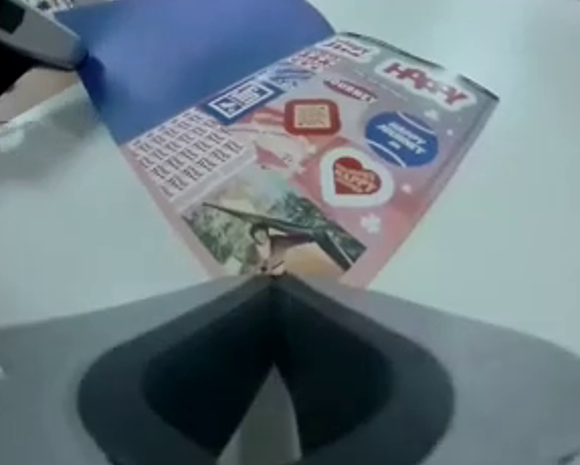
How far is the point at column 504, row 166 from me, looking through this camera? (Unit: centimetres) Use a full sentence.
Seen from the camera, the point at column 504, row 166 lies at a depth of 15.7 centimetres.
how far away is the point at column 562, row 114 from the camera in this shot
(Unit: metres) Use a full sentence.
The point at column 562, row 114 sits 0.181 metres from the camera.
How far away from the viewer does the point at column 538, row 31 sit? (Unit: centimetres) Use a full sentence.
Seen from the camera, the point at column 538, row 31 lies at a depth of 25.2 centimetres.
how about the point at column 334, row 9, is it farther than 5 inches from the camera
yes
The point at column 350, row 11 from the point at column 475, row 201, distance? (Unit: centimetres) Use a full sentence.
Measured in 3D, the distance from the point at column 350, row 11 to the point at column 475, row 201 is 25.7 centimetres.
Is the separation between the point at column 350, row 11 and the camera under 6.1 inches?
no
